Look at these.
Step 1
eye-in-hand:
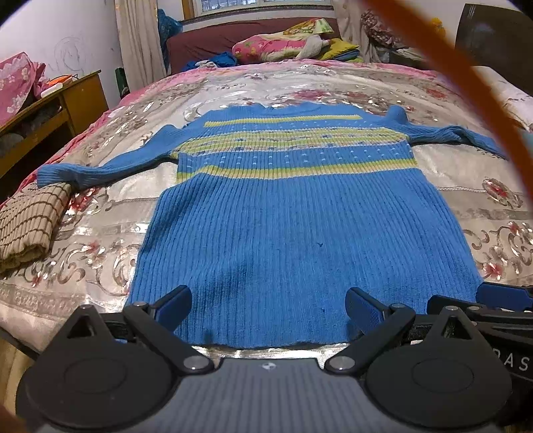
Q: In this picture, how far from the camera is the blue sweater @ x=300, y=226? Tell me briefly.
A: Looks like 233 millimetres.
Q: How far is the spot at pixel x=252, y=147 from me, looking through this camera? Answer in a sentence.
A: The camera is 337 millimetres from the spot at pixel x=252, y=147.
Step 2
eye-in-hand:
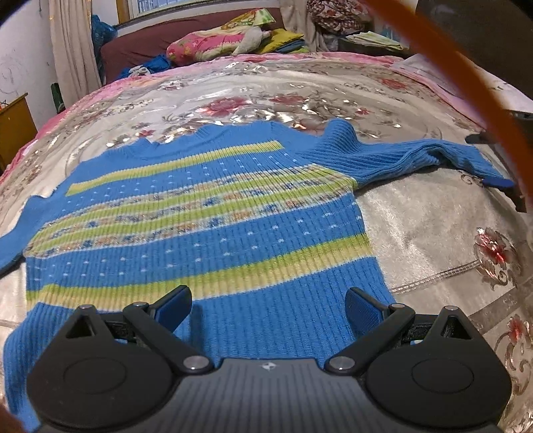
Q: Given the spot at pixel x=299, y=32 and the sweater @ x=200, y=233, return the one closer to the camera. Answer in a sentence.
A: The sweater @ x=200, y=233 is nearer.
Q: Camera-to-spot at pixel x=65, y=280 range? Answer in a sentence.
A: It's about 165 millimetres away.
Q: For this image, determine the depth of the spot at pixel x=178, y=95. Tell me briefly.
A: Depth: 529 millimetres.
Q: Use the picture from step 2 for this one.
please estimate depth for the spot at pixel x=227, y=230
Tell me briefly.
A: Depth: 201 millimetres.
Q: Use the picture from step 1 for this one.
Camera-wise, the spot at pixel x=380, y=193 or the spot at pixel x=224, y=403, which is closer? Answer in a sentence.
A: I'd say the spot at pixel x=224, y=403.
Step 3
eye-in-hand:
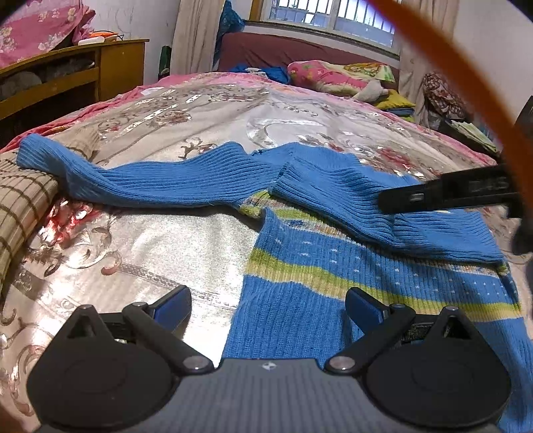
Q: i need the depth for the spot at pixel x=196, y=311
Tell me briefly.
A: Close to 149 millimetres.
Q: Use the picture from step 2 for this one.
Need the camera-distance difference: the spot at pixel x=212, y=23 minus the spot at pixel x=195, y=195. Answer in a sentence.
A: It's 1189 millimetres farther away.
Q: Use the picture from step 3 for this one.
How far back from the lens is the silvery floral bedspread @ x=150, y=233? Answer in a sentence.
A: It's 191 millimetres away.
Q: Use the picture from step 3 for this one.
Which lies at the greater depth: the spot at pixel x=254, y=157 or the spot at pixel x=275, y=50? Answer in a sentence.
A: It's the spot at pixel x=275, y=50.
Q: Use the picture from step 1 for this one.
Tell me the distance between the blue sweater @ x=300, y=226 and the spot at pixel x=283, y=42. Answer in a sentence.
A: It's about 1809 millimetres.
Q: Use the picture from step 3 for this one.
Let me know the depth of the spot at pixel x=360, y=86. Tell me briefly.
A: 1422 millimetres.
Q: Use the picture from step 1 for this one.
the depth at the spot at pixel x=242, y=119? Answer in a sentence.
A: That's 413 millimetres.
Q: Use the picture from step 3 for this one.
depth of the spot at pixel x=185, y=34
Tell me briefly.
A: About 1574 millimetres.
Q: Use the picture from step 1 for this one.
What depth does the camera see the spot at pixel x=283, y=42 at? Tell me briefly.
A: Somewhere near 1425 millimetres.
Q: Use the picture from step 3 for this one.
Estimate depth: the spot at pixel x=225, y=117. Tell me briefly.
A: About 453 millimetres.
